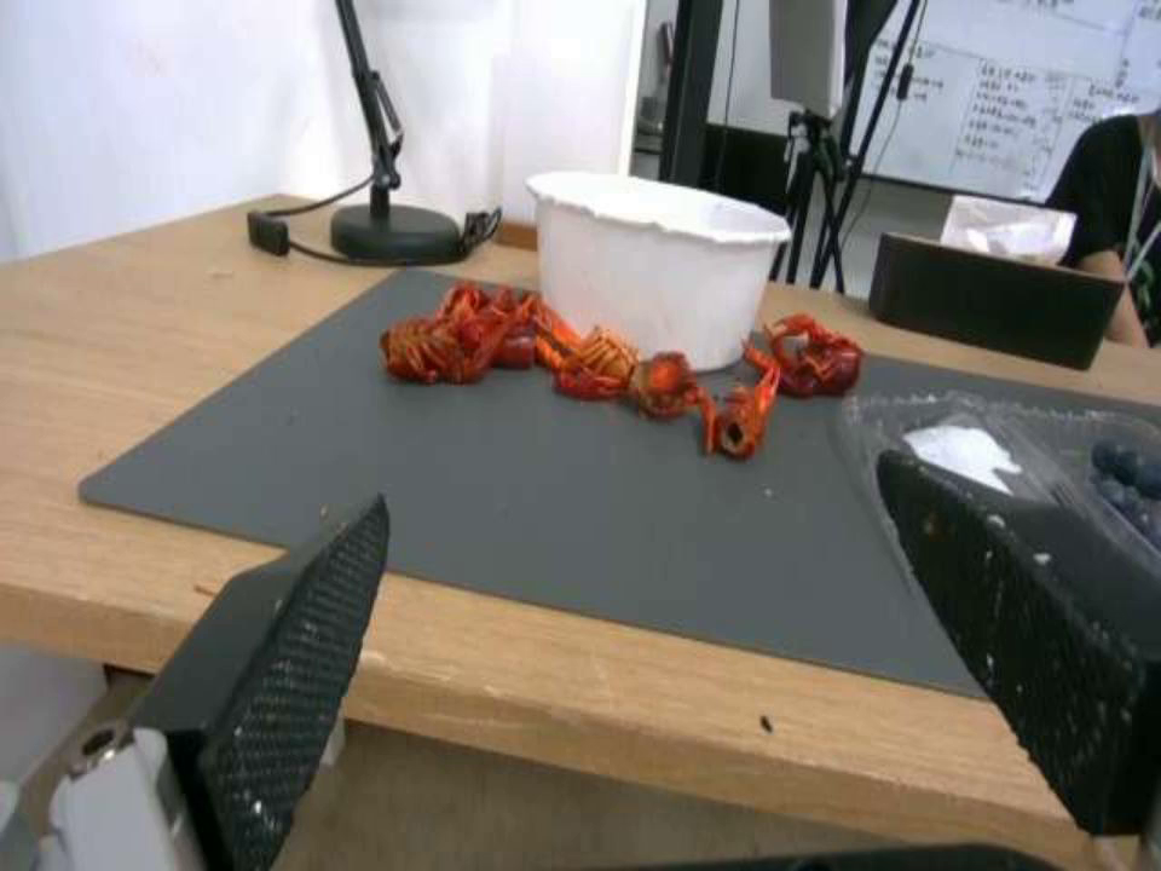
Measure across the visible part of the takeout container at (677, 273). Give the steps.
Physical size ≈ 18.3 cm
Edge pixels: (537, 233), (761, 297)
Size in pixels = √((761 - 537)² + (297 - 233)²) = 233 px
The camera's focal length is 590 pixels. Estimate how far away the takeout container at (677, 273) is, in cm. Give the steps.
Depth = focal length × physical size / size in pixels = 590 × 18.3 / 233 = 46.3 cm
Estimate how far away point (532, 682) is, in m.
0.217
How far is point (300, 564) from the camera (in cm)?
9.2
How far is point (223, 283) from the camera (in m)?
0.509
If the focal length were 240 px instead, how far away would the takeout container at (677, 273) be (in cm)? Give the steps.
Depth = focal length × physical size / size in pixels = 240 × 18.3 / 233 = 18.8 cm
